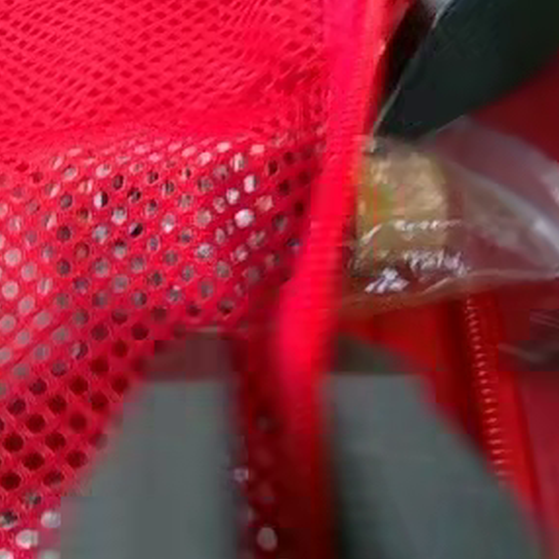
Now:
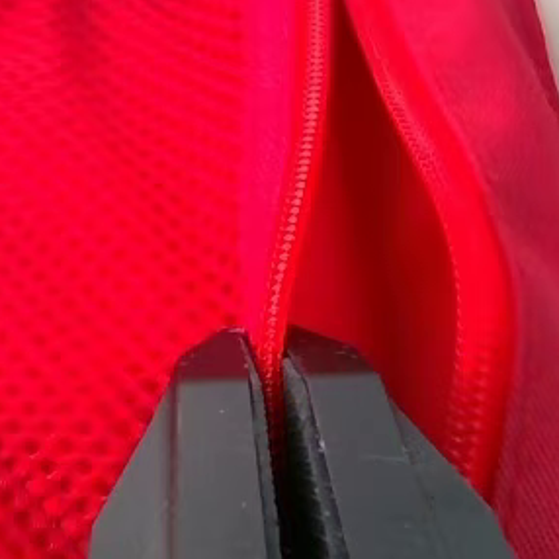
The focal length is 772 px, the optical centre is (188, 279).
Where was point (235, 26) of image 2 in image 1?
out of view
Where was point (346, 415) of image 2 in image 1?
on the gripper
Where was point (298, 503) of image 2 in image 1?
on the gripper
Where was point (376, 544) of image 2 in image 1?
on the gripper
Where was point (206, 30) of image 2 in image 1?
out of view
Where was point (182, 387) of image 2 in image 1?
on the gripper
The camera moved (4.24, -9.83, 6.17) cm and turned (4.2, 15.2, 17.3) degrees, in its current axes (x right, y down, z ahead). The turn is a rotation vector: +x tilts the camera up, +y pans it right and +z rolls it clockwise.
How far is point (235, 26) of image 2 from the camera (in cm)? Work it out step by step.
Same point in image 1: out of view, so can't triangulate
Depth by eye ≈ 12.6 cm
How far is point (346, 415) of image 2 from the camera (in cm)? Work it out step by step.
Same point in image 1: it moves with the camera, so can't triangulate
Depth by eye ≈ 7.0 cm
